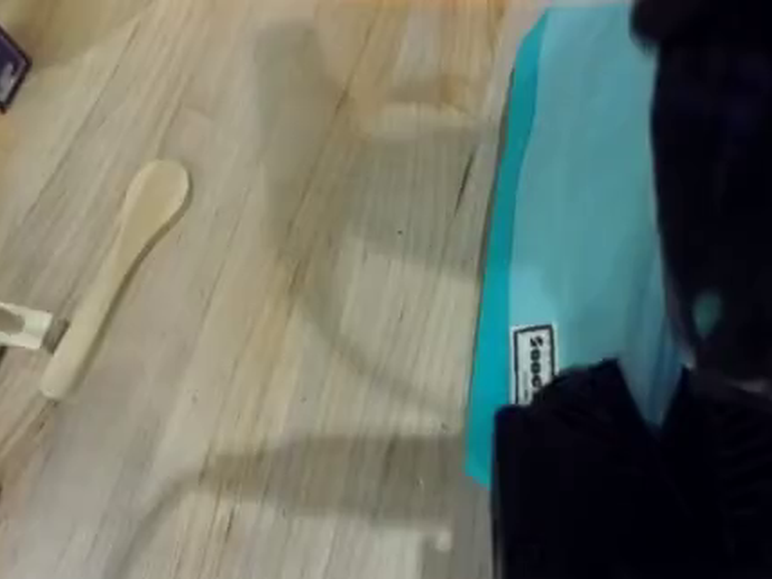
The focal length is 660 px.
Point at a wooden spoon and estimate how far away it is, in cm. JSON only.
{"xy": [159, 186], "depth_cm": 28.8}
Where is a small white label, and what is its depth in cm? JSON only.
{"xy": [533, 340], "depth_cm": 23.4}
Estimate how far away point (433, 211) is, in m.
0.295
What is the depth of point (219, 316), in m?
0.278
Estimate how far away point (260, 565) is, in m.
0.252
